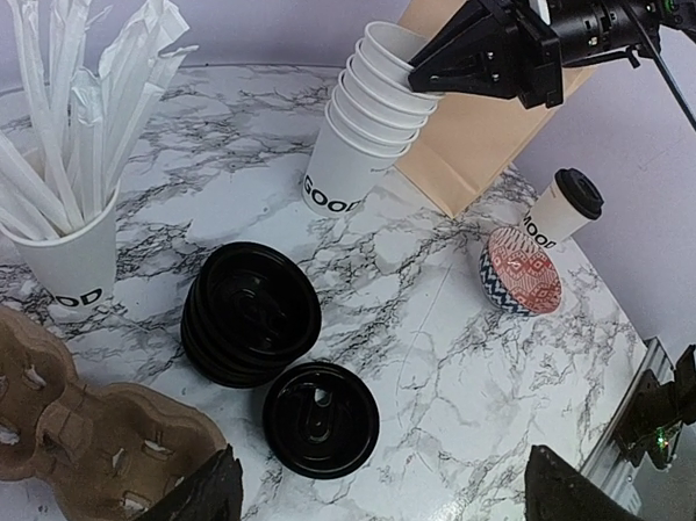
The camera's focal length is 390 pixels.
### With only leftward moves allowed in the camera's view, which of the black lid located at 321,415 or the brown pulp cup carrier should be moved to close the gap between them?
The black lid

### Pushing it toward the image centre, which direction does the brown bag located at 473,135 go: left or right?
Left

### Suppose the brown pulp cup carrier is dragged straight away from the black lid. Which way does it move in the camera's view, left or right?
Left

